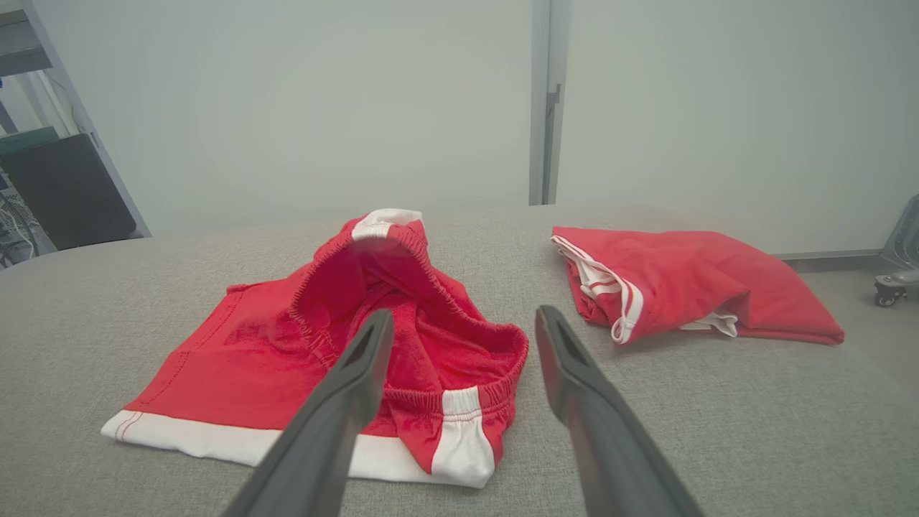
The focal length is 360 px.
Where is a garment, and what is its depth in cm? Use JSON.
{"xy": [658, 282], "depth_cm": 25.8}
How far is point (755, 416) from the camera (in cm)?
21.7
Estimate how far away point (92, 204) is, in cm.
148.2
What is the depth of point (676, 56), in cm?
68.1
